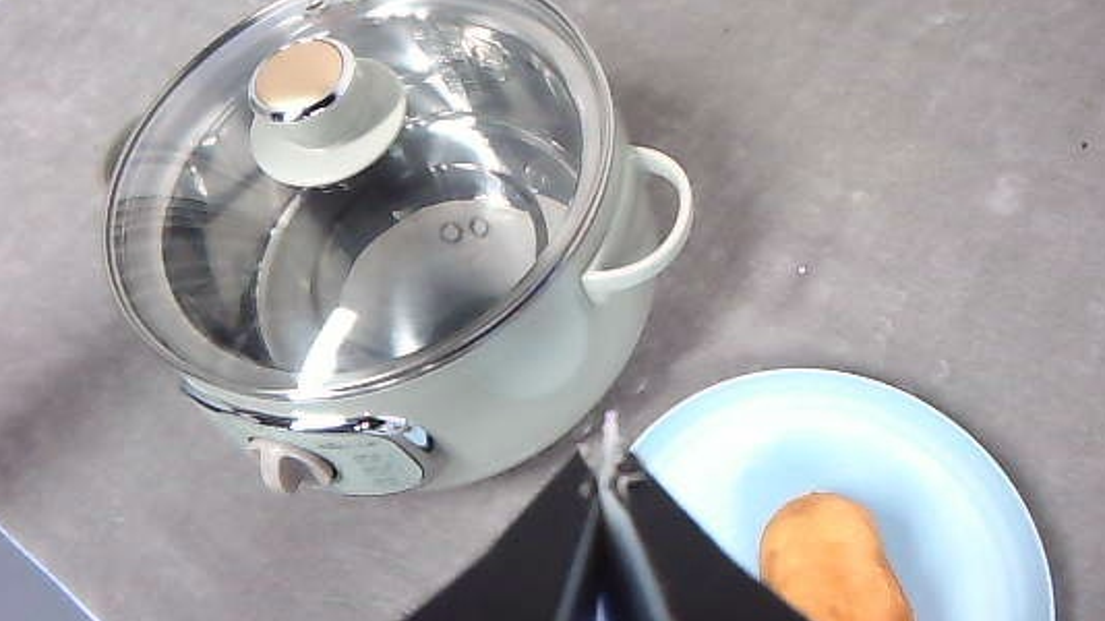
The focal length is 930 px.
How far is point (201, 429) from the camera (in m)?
0.534
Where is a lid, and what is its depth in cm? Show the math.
Position in the image: (373, 164)
Opposite edges: (139, 328), (578, 35)
Size in pixels = √((578 − 139)² + (328 − 35)²) = 528 px
True size ≈ 23.1 cm
Distance from the camera = focal length × true size / size in pixels = 930 × 23.1 / 528 = 40.7 cm
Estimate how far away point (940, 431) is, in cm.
43.5
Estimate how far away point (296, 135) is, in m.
0.388
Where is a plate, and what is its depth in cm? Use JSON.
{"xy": [760, 439], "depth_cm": 46.1}
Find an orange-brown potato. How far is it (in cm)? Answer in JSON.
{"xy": [824, 557], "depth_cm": 38.2}
